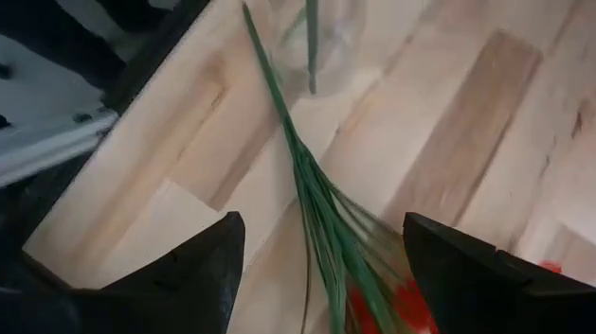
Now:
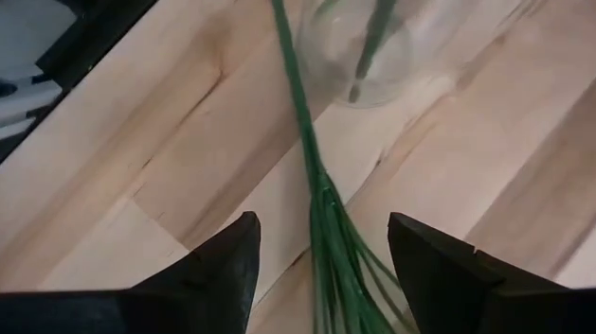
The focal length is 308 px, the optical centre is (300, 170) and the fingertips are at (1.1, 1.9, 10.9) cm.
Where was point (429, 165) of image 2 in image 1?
[373, 129]
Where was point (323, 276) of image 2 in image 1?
[309, 214]
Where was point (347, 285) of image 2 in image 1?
[328, 221]
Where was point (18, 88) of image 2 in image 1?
[91, 116]
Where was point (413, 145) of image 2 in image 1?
[359, 117]
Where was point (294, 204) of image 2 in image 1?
[282, 169]
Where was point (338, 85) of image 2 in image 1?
[302, 84]
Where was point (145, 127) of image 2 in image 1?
[175, 132]
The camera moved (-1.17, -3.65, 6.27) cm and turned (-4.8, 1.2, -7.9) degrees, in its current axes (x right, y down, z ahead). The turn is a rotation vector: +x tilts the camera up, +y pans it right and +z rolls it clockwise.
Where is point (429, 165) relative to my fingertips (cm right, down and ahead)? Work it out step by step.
Match in image 1: (373, 129)
Lens distortion: small
With the camera's turn undone = (373, 129) rotated by (4.8, -1.2, 7.9) degrees = (374, 113)
Shift in x = 374 - 429 = -55 px
Pixels from centre = 374 - 300 = 74 px
Depth = (focal length * move right - pixels from centre * move ahead) / shift = (308 * (-1.17) - 74 * 6.27) / (-55) = (-360.36 - 463.98) / (-55) = -824.34 / (-55) = 15.0 cm
Right of the camera = (x - centre x) * depth / focal length = (429 - 300) * 15.0 / 308 = 6.3 cm
Down from the camera = (y - centre y) * depth / focal length = (165 - 170) * 15.0 / 308 = -0.2 cm
From the fingertips = (right, down, depth) - fingertips = (6.3, -0.2, 15.0) - (1.1, 1.9, 10.9) = (5.2, -2.1, 4.1) cm
Between the fingers? no
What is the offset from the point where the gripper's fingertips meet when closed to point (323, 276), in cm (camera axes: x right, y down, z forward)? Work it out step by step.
Match in image 1: (309, 214)
Lens distortion: small
With the camera's turn undone = (309, 214) rotated by (4.8, -1.2, 7.9) degrees = (298, 188)
Shift in y = 188 - 276 = -88 px
Pixels from centre = 188 - 170 = 18 px
Depth = (focal length * move down - pixels from centre * move ahead) / shift = (308 * (-3.65) - 18 * 6.27) / (-88) = (-1124.2 - 112.86) / (-88) = -1237.06 / (-88) = 14.1 cm
Right of the camera = (x - centre x) * depth / focal length = (323 - 300) * 14.1 / 308 = 1.1 cm
Down from the camera = (y - centre y) * depth / focal length = (276 - 170) * 14.1 / 308 = 4.9 cm
From the fingertips = (right, down, depth) - fingertips = (1.1, 4.9, 14.1) - (1.1, 1.9, 10.9) = (0.0, 3.0, 3.2) cm
Between the fingers? no
